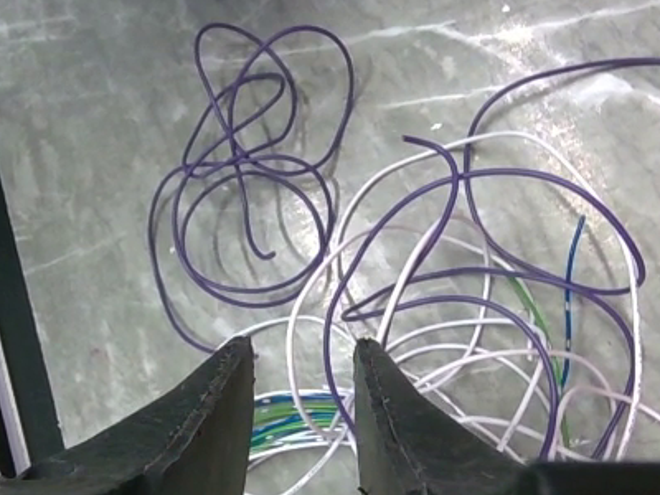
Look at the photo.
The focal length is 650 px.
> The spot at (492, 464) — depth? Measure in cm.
7.7 cm.
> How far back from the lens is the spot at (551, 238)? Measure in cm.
23.1 cm.
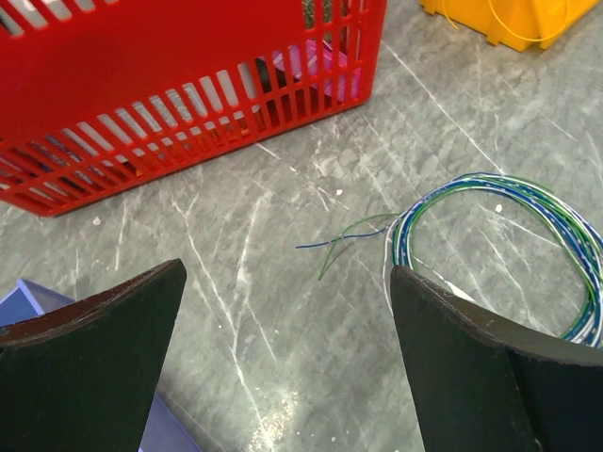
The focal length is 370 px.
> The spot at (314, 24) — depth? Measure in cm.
29.1 cm.
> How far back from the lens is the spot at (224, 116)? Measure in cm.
34.4 cm.
